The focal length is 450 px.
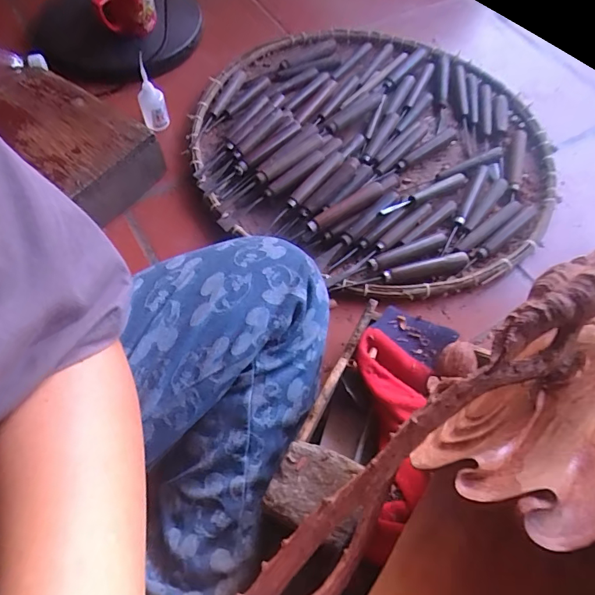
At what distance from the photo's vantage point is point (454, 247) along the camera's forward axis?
58.1 cm

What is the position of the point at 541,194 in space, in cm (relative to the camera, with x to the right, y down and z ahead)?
(33.5, -14.1, 61.6)

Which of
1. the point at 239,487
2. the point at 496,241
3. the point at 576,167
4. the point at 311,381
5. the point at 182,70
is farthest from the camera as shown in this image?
the point at 182,70

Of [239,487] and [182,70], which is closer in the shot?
[239,487]

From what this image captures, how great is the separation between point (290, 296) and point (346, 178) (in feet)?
0.908

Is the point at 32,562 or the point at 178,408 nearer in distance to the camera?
the point at 32,562

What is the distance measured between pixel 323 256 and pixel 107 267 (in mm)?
335

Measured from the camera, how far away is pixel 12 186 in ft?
0.654

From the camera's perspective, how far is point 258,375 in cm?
39.6

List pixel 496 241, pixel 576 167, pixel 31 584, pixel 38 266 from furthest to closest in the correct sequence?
1. pixel 576 167
2. pixel 496 241
3. pixel 38 266
4. pixel 31 584

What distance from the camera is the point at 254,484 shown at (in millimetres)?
388

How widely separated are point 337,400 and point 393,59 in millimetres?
593

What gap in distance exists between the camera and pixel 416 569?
0.211 m

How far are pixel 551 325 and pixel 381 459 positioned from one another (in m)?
0.093

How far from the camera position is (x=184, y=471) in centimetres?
39.4

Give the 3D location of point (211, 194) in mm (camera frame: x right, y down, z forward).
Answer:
(-114, -136, 597)

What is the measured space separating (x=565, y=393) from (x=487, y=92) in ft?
2.118

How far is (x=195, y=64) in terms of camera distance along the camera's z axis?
2.545 ft

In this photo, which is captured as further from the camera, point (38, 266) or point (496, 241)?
point (496, 241)

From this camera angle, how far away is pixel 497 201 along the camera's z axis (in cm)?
61.0

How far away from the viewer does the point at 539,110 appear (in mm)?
699

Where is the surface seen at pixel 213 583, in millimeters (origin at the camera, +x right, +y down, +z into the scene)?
(-67, 229, 359)

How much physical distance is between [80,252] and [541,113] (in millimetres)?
729
